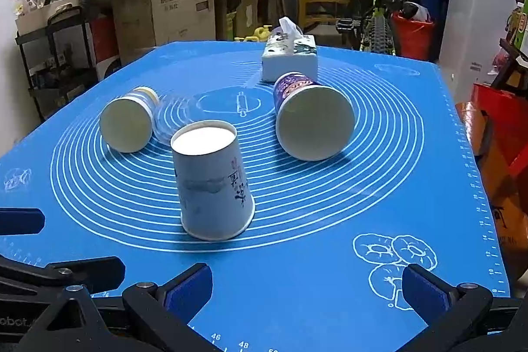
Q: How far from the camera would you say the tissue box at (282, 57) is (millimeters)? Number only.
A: 479
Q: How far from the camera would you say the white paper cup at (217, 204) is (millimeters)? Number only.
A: 238
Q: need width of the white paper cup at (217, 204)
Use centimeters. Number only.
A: 5.3
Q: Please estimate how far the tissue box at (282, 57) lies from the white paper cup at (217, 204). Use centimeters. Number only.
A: 32.9
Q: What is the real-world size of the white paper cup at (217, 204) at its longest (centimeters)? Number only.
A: 9.6
